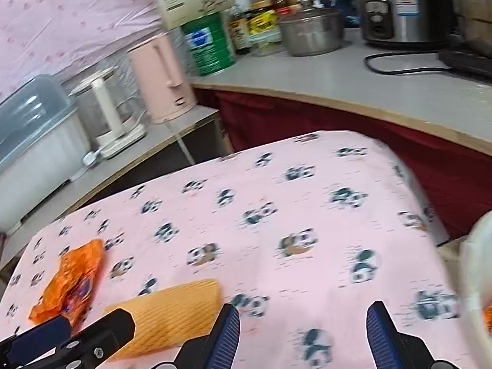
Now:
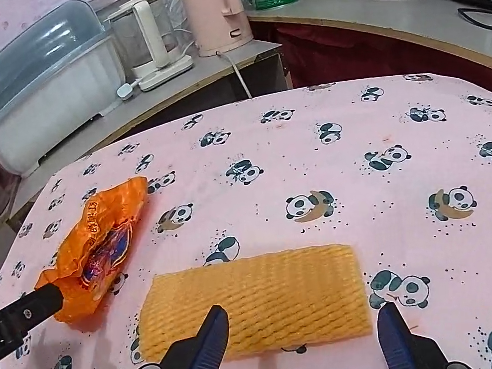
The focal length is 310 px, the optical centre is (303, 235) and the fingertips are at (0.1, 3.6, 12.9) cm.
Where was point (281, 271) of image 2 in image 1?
[173, 298]
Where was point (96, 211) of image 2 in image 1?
[69, 264]
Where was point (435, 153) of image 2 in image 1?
[294, 205]
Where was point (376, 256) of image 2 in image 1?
[236, 285]
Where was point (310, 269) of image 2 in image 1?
[189, 295]
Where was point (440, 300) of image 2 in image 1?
[273, 311]
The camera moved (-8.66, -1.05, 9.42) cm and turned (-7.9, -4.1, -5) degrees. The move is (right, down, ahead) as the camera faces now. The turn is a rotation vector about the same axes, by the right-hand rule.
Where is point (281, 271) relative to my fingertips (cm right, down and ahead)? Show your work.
Same point in image 1: (173, 298)
Lens distortion: too large to triangulate
Depth: about 17.4 cm
Right of the camera = (x - centre x) * depth / focal length = (281 - 303) * 17.4 / 310 = -1.2 cm
Down from the camera = (y - centre y) * depth / focal length = (271 - 235) * 17.4 / 310 = 2.0 cm
Offset = (right, down, depth) - fingertips = (-1.2, 2.0, 17.4) - (0.1, 3.6, 12.9) = (-1.3, -1.6, 4.5) cm
Between the fingers? no
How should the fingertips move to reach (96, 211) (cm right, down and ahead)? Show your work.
Same point in image 1: (69, 264)
Lens distortion: too large to triangulate
Depth: about 23.9 cm
Right of the camera: about -19.1 cm
Down from the camera: about -2.2 cm
Offset = (right, down, depth) - fingertips = (-19.1, -2.2, 23.9) - (0.1, 3.6, 12.9) = (-19.2, -5.8, 11.0) cm
Between the fingers? no
